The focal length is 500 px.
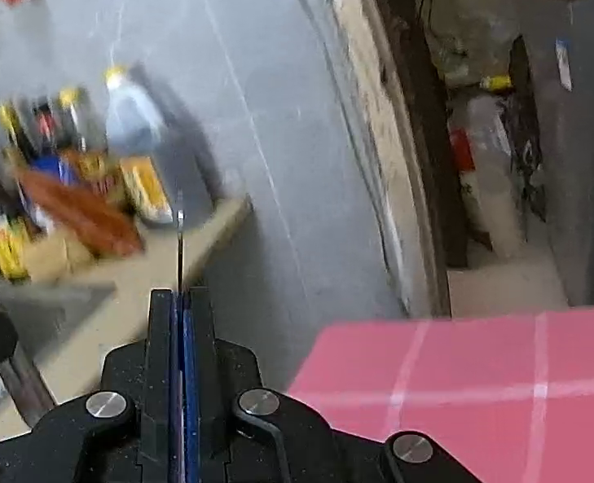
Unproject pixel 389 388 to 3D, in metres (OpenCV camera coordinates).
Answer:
(0.072, 0.108, 0.355)

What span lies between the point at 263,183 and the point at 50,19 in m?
0.444

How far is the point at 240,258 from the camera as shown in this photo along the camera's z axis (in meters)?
0.836

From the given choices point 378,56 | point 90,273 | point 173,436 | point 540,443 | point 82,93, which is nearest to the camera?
point 173,436

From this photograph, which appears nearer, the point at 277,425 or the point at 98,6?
the point at 277,425

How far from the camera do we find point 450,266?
65.27 inches

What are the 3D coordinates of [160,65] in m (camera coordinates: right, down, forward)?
(-0.194, -0.259, 0.685)

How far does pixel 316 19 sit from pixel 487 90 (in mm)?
1274

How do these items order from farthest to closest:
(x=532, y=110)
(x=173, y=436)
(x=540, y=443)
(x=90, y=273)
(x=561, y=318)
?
(x=532, y=110), (x=90, y=273), (x=561, y=318), (x=540, y=443), (x=173, y=436)

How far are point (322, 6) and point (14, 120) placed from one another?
0.582 m

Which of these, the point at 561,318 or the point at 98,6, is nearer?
the point at 561,318

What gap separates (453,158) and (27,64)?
120.4 cm

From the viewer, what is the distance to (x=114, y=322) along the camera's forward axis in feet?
1.793

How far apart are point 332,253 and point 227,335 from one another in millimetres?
303

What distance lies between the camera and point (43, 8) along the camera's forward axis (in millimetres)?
682

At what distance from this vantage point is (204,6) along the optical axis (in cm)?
61.7

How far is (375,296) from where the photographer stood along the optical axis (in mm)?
799

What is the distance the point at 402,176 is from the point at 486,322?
1.116 ft

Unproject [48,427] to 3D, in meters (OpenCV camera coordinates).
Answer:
(-0.037, 0.030, 0.068)

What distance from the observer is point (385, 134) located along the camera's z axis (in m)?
0.667

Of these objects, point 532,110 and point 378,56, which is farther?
point 532,110

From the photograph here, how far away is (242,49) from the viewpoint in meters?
0.639

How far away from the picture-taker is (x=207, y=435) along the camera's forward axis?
76mm
